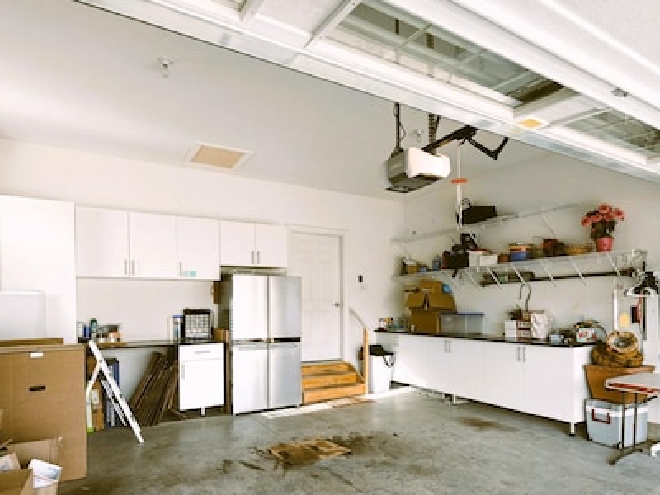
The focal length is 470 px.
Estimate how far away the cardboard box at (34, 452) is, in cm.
298.4
